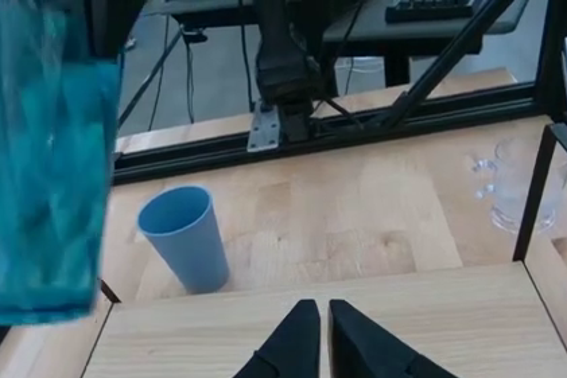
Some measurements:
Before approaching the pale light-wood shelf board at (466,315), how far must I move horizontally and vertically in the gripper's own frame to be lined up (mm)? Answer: In the end effector's frame, pointing the fingers straight at the pale light-wood shelf board at (466,315) calls for a shift of 140 millimeters right and 120 millimeters down.
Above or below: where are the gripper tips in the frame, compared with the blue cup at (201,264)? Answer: The gripper tips appear below the blue cup at (201,264) in the frame.
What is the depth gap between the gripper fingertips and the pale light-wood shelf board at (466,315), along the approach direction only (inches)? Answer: Something like 8.7 inches.
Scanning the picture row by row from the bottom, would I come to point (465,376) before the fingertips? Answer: Yes.
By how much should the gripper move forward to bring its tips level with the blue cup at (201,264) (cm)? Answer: 33.9 centimeters or so.
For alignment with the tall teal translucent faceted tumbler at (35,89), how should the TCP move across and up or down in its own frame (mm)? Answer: To line the gripper up with the tall teal translucent faceted tumbler at (35,89) in its own frame, it should move 135 millimeters left and 56 millimeters up.
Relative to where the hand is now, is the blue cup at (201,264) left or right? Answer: That's left.
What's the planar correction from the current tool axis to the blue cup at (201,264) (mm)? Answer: The alignment correction needed for the blue cup at (201,264) in the tool frame is 100 millimeters left and 123 millimeters down.
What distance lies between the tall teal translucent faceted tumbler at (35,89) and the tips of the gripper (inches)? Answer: Around 7.8 inches to the tall teal translucent faceted tumbler at (35,89).
